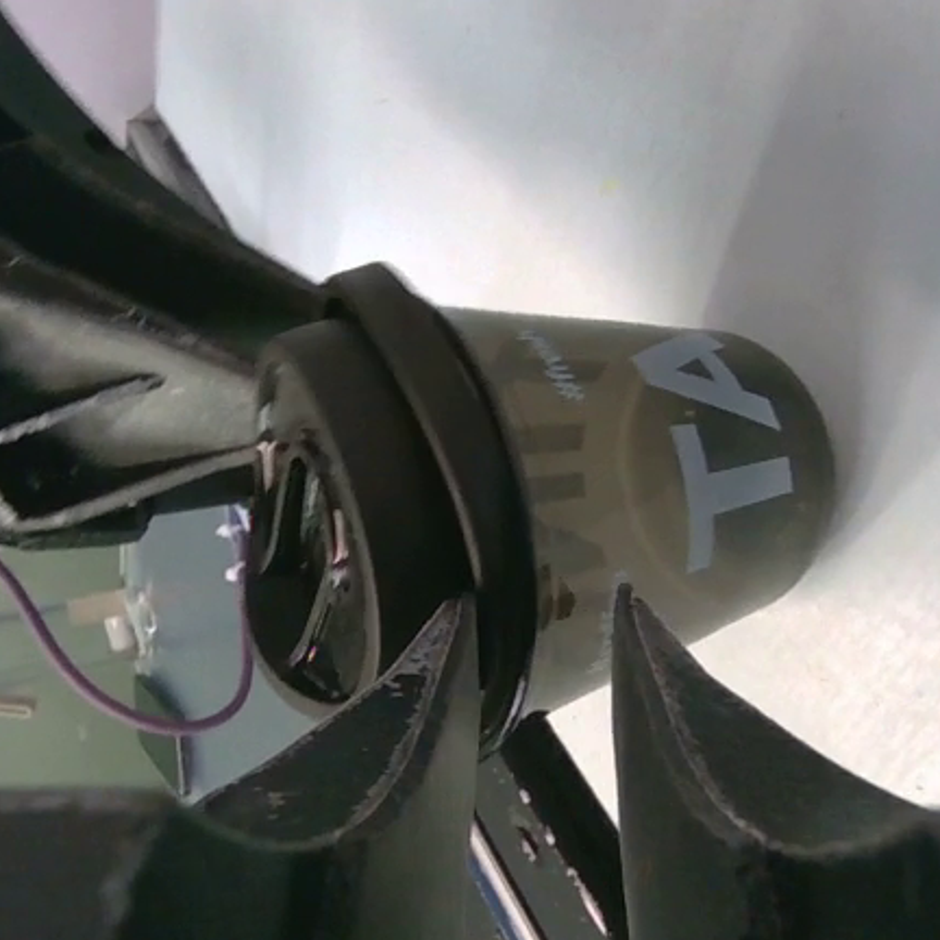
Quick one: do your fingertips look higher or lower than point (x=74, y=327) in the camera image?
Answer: lower
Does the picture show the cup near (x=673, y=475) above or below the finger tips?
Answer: above
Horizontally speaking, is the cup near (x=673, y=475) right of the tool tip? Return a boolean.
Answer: true
